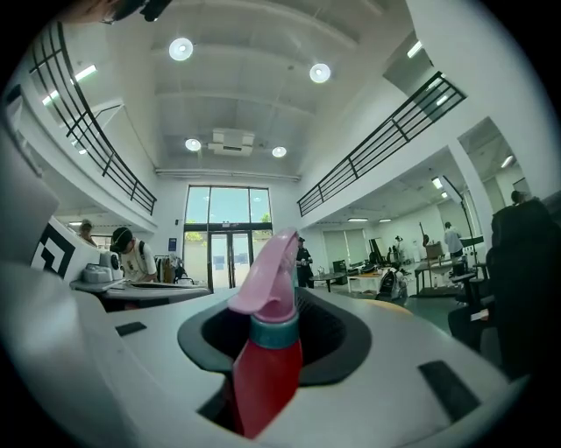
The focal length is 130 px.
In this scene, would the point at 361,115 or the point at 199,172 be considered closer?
the point at 361,115

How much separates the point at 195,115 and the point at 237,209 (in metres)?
3.634

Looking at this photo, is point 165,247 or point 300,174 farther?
point 300,174

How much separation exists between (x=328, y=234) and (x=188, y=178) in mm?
6265

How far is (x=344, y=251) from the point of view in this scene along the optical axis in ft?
18.245

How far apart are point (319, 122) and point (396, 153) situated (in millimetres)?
2948

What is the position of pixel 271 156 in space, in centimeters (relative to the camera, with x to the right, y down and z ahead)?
(-36.5, -285.5, 529.7)

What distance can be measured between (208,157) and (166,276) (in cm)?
465.0

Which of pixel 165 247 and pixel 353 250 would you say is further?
pixel 353 250

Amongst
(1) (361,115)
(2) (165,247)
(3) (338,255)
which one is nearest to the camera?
(1) (361,115)

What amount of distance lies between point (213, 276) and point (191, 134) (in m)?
5.119

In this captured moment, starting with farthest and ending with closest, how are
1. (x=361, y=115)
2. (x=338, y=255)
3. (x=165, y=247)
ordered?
1. (x=338, y=255)
2. (x=165, y=247)
3. (x=361, y=115)

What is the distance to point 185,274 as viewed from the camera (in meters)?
3.645

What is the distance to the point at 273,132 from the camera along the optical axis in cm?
426.0

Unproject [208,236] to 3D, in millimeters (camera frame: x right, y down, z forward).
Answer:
(-2638, 507, 4527)

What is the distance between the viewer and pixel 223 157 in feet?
15.818

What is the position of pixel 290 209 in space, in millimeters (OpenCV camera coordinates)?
(443, -556, 5446)

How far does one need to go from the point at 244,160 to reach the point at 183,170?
2455 millimetres

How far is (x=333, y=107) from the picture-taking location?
312.8 cm

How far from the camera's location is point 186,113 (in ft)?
9.511

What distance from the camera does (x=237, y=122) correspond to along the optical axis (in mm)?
3648

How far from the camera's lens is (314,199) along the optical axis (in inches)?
185.35

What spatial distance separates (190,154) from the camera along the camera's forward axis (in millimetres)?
4397
